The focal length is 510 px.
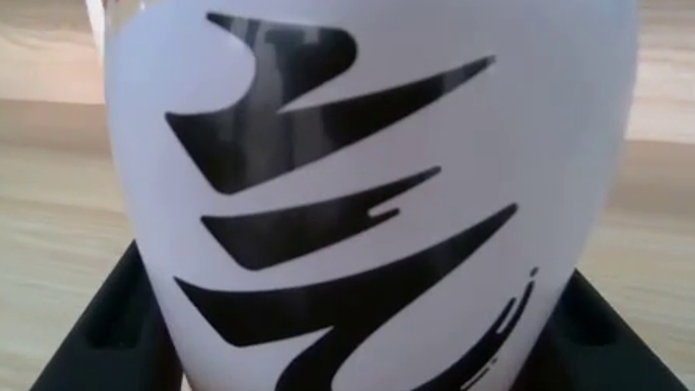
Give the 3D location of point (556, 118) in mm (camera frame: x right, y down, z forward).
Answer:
(23, -9, 61)

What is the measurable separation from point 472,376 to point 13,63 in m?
0.699

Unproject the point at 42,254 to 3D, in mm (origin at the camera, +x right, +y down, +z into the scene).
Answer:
(-204, 39, 326)

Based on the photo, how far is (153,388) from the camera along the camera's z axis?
0.236 feet

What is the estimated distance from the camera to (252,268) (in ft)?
0.208

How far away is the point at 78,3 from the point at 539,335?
595mm

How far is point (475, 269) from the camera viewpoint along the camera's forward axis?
6.6 centimetres

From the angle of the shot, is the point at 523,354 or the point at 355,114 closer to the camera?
the point at 355,114

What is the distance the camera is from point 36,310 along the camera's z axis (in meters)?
0.279

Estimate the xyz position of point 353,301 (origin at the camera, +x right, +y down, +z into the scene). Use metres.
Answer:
(0.001, 0.013, 0.064)

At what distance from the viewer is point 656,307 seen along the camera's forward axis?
284mm

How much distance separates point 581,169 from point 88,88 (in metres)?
0.627

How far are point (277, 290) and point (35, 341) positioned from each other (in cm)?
25.9

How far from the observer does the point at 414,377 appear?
2.81 inches

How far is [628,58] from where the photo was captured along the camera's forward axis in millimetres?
65

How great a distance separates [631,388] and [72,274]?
31.6 centimetres

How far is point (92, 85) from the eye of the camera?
579 mm

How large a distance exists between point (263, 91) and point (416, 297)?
0.103ft

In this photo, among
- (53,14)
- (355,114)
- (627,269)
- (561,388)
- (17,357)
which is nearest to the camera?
(355,114)

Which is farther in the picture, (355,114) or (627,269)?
(627,269)

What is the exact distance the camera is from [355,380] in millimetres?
70

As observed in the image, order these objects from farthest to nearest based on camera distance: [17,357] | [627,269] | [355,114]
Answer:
1. [627,269]
2. [17,357]
3. [355,114]

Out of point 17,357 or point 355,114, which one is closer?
point 355,114
